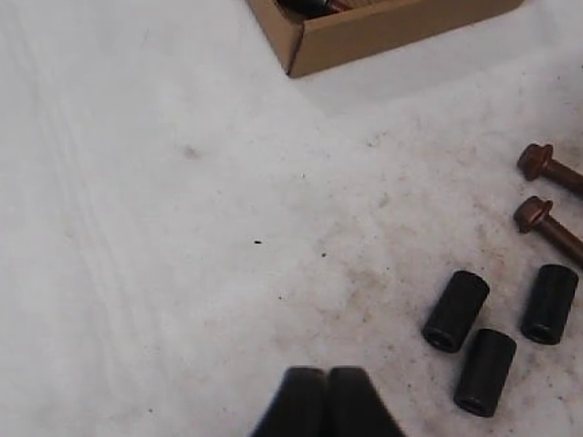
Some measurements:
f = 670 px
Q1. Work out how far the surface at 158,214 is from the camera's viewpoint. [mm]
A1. 300 millimeters

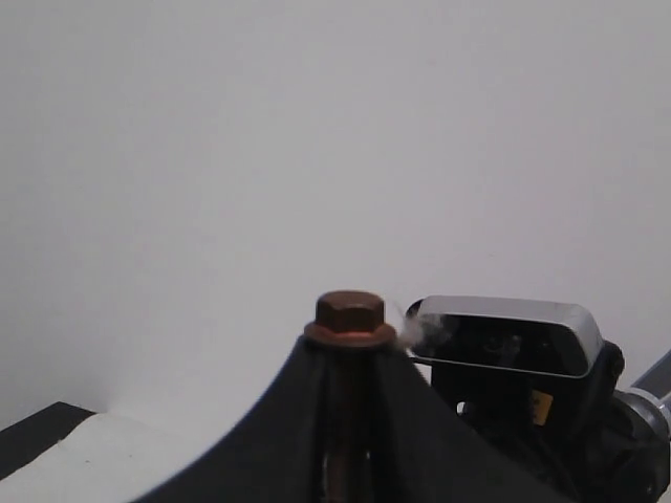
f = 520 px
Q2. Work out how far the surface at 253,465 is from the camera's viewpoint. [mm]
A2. 68 millimeters

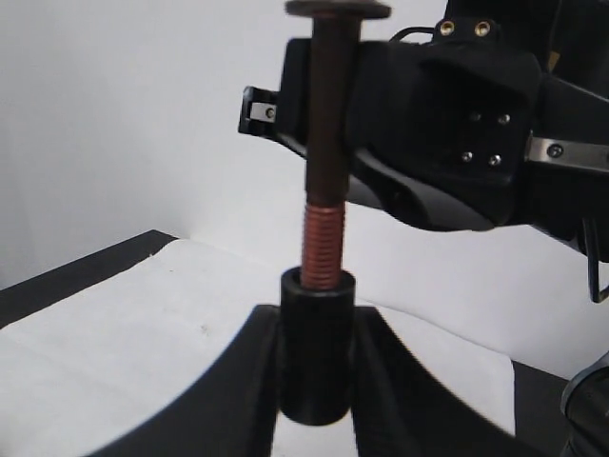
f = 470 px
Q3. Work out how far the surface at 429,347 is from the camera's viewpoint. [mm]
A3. 678 millimeters

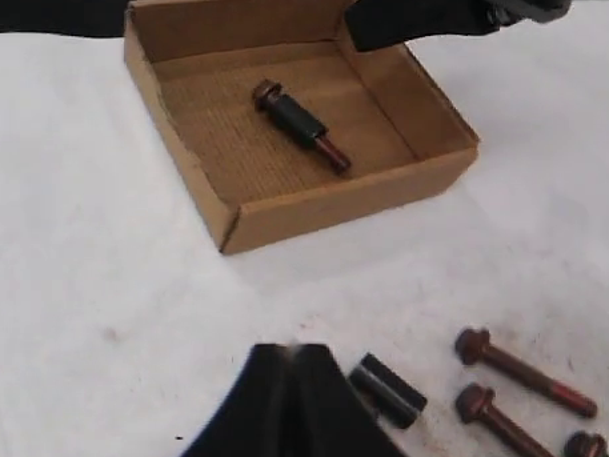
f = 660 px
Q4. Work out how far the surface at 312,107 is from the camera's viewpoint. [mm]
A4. 410 millimeters

